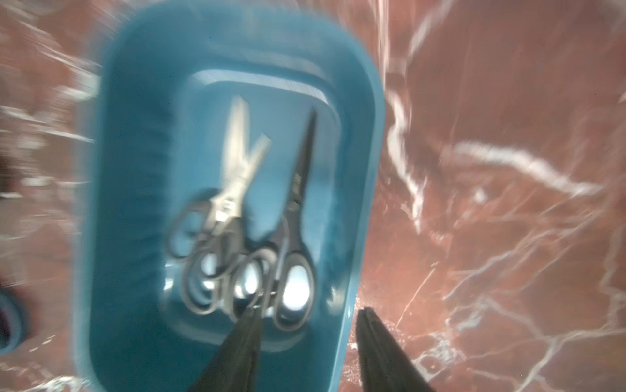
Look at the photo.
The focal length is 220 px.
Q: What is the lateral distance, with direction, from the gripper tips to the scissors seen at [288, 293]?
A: left: 0.7 inches
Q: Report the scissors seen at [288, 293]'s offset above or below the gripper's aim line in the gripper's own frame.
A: down: 2.9 inches
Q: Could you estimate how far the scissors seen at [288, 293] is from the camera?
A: roughly 7.7 inches
